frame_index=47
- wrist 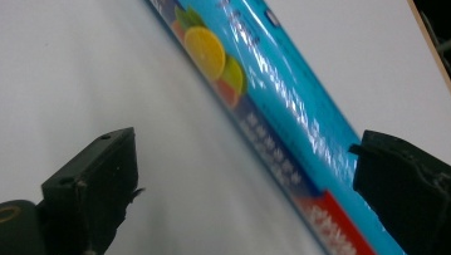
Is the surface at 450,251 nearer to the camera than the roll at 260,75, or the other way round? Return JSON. {"result": "surface at 450,251"}
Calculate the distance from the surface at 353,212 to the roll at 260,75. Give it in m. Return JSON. {"result_m": 0.10}
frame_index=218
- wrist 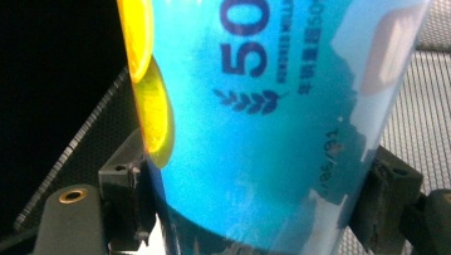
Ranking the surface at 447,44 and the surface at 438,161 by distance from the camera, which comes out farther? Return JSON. {"result": "surface at 447,44"}
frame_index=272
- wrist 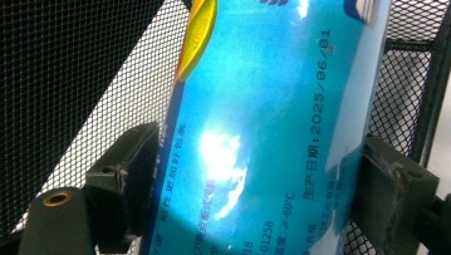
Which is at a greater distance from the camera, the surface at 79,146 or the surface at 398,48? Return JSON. {"result": "surface at 79,146"}
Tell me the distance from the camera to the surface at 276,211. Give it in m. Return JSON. {"result_m": 0.06}
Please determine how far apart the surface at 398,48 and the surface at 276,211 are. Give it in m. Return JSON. {"result_m": 0.16}
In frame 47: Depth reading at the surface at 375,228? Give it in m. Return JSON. {"result_m": 0.16}
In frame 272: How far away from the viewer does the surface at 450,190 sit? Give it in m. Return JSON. {"result_m": 0.13}
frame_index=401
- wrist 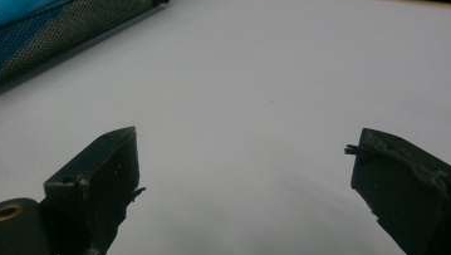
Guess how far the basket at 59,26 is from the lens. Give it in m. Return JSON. {"result_m": 0.30}
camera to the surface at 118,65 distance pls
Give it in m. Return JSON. {"result_m": 0.31}
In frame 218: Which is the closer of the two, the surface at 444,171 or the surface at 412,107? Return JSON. {"result": "surface at 444,171"}
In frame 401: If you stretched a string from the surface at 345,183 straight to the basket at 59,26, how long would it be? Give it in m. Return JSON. {"result_m": 0.33}
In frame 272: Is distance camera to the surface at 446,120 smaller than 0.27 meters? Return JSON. {"result": true}
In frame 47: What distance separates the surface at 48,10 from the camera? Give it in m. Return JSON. {"result_m": 0.16}
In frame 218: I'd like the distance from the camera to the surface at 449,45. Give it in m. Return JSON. {"result_m": 0.21}
